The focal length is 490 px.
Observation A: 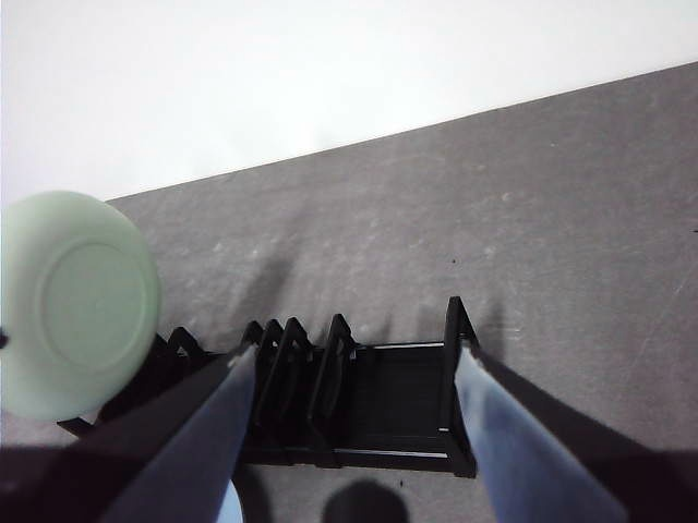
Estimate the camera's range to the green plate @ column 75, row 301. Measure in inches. 14.9
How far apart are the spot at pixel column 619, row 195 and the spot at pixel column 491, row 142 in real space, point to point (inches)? 7.8
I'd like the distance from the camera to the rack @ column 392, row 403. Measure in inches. 17.6
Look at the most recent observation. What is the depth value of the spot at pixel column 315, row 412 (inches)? 15.4
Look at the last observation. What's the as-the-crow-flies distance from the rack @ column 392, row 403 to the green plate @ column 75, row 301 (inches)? 10.8
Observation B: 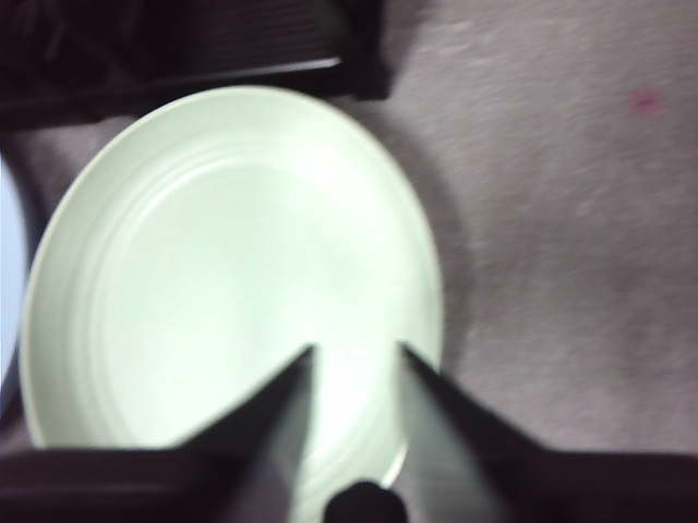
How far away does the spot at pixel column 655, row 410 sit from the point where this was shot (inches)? 6.8
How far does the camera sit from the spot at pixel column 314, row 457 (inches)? 8.2
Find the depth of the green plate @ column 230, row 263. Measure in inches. 9.3
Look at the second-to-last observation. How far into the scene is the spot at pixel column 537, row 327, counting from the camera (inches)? 17.8
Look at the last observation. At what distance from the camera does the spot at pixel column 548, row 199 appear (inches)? 7.7
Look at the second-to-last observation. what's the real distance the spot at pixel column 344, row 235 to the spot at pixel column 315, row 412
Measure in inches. 12.0
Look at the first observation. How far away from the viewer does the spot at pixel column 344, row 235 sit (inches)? 25.7
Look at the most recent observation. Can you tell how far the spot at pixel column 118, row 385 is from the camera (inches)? 9.7
